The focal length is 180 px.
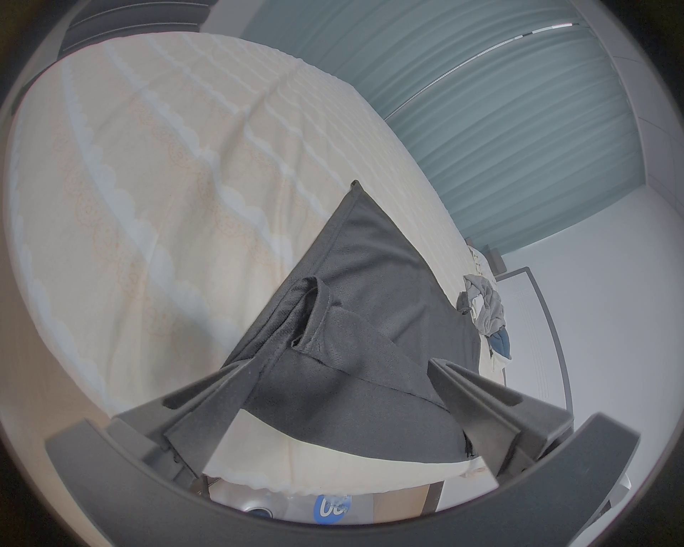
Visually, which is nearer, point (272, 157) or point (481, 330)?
point (272, 157)

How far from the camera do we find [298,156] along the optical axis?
7.90 inches

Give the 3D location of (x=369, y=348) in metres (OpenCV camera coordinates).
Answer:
(0.025, 0.066, 0.157)

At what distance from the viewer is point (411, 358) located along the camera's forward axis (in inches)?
8.07

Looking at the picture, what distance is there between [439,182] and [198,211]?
1.684 metres

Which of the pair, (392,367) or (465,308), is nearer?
(392,367)

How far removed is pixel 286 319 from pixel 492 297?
2.596 feet

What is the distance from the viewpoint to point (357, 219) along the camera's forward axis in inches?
8.81

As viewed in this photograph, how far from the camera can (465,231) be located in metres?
1.569

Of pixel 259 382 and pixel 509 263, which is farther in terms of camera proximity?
pixel 509 263

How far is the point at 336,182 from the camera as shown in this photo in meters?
0.239

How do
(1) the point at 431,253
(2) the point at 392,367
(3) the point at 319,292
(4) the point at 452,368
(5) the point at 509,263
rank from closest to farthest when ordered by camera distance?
(4) the point at 452,368 → (3) the point at 319,292 → (2) the point at 392,367 → (1) the point at 431,253 → (5) the point at 509,263

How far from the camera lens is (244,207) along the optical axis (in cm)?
13.0

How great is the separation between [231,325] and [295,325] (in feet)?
0.137

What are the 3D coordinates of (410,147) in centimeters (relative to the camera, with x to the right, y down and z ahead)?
(53.7, -97.5, 121.6)

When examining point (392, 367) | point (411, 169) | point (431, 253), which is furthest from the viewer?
point (411, 169)

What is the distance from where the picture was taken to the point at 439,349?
10.70 inches

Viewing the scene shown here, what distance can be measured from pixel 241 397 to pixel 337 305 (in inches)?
3.91

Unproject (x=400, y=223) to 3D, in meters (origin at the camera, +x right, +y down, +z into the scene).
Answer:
(0.115, -0.098, 0.343)

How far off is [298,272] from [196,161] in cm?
12.1

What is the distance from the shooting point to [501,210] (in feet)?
4.212

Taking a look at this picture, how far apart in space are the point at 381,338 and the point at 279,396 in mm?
108

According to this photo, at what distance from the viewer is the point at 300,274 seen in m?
0.141
